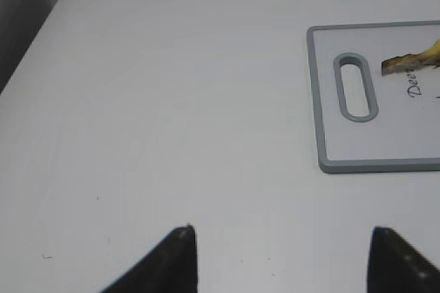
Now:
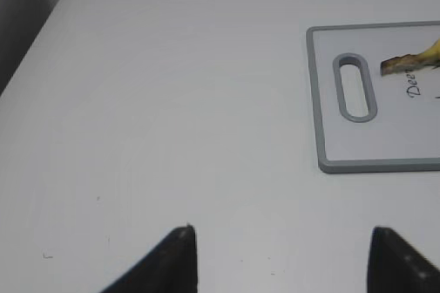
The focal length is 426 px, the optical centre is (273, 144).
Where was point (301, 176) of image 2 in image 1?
[302, 176]
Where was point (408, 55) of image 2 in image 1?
[408, 55]
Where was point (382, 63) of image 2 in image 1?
[383, 62]
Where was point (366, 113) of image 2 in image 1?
[367, 113]
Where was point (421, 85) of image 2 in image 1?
[421, 85]
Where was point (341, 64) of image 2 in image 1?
[341, 63]
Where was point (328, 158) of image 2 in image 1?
[329, 158]
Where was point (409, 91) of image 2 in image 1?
[409, 90]
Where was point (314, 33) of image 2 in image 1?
[315, 33]
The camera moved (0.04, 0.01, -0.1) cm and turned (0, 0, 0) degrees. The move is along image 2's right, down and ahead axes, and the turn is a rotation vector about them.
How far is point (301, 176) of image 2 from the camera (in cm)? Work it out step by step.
Same point in image 1: (302, 176)
Lens distortion: small
With the camera's turn undone = (302, 176) rotated by (0, 0, 0) degrees = (302, 176)
Shift in x = 302 - 301 = 1 px, too small to triangulate
Estimated depth ≈ 40.7 cm
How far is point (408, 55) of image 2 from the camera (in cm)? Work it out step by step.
Same point in image 1: (408, 55)
Lens distortion: small
With the camera's turn undone = (408, 55) rotated by (0, 0, 0) degrees = (408, 55)
Shift in x = 408 - 408 = 0 px, too small to triangulate
Estimated depth ≈ 48.7 cm
